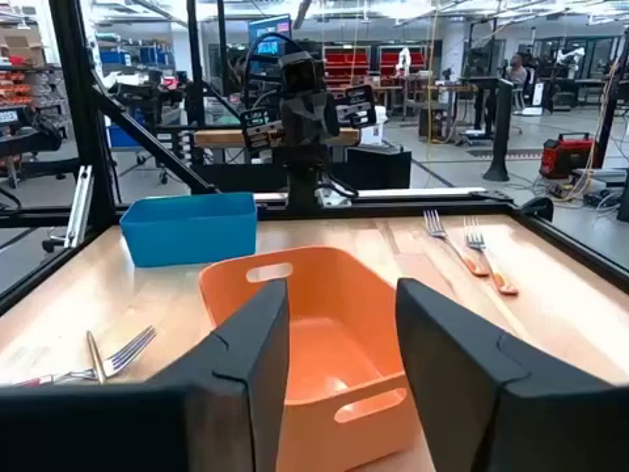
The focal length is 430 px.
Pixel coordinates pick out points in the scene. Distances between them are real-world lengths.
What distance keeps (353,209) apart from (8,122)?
684 mm

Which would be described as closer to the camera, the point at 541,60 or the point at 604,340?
the point at 604,340

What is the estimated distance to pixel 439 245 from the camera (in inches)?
24.63

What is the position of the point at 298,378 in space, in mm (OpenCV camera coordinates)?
(-14, 116, 349)

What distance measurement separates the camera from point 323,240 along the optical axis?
25.38 inches

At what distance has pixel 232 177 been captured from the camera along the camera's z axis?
163.5 centimetres

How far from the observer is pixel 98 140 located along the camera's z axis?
70.8 cm

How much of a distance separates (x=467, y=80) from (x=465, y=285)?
4.463 metres

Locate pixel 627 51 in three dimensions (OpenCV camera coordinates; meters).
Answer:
(2.314, -1.364, 3.226)

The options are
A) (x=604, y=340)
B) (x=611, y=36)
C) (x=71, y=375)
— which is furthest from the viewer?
(x=611, y=36)

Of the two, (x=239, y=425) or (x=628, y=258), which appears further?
(x=628, y=258)

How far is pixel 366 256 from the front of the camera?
58.9 centimetres

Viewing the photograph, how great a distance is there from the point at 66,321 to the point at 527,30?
508.1cm

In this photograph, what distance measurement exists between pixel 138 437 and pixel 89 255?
641 millimetres

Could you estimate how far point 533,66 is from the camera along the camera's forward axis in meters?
4.382

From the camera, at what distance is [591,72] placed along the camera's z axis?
4401 mm

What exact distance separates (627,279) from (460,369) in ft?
1.762

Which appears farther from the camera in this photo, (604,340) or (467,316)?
(604,340)

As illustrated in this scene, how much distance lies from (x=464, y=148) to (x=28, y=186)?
443.9cm

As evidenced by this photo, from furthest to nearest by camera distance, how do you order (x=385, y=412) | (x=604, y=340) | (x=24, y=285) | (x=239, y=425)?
(x=24, y=285) > (x=604, y=340) > (x=385, y=412) > (x=239, y=425)

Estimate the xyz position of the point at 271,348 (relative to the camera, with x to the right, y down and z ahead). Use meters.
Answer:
(-0.008, 0.020, 0.076)

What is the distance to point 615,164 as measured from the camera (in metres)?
3.796

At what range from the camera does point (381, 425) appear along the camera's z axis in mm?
264
